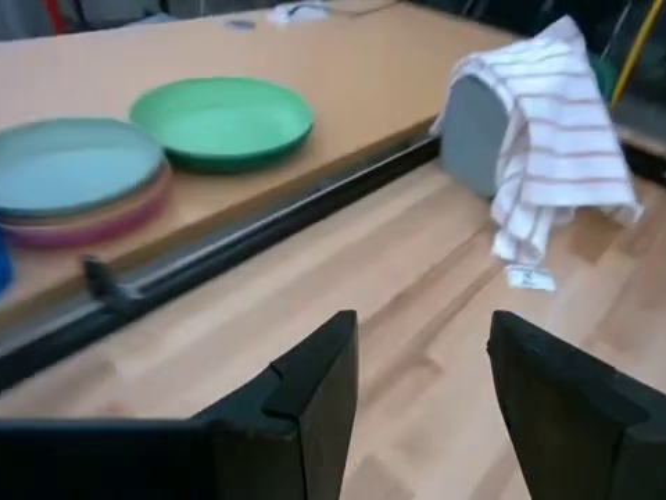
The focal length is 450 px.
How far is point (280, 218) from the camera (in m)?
0.51
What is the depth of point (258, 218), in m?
0.52
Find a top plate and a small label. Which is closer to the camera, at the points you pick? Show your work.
Top plate: at (218, 118), depth ≈ 67.3 cm
Small label: at (526, 277), depth ≈ 49.3 cm
Depths: 49.3 < 67.3
Closer to the camera: small label
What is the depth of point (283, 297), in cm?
43.5
